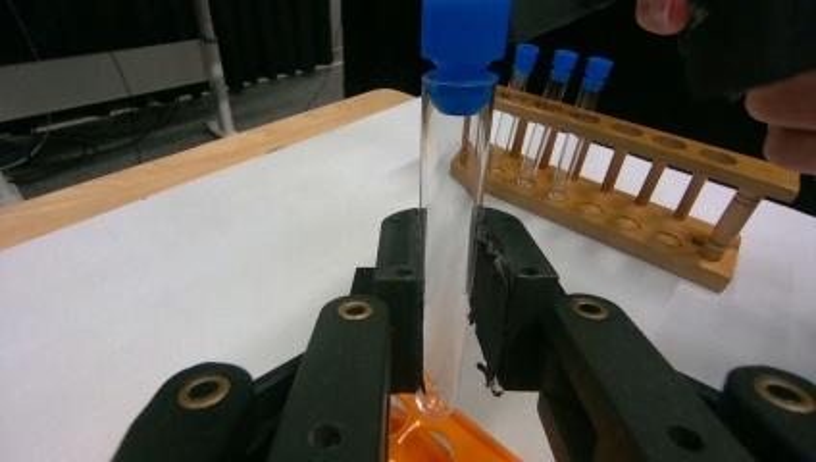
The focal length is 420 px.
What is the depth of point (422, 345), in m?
0.084
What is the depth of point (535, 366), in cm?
8.1
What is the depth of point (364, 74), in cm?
145.9
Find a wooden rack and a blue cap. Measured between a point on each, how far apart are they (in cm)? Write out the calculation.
Wooden rack: pixel (689, 245), depth ≈ 31.4 cm
Blue cap: pixel (599, 64), depth ≈ 29.4 cm
Difference across the image ≈ 15.0 cm
Depth difference = 31.4 - 29.4 = 2.0 cm
Total distance = sqrt(difference across the image^2 + depth difference^2) = sqrt(15.0^2 + 2.0^2) = 15.1 cm
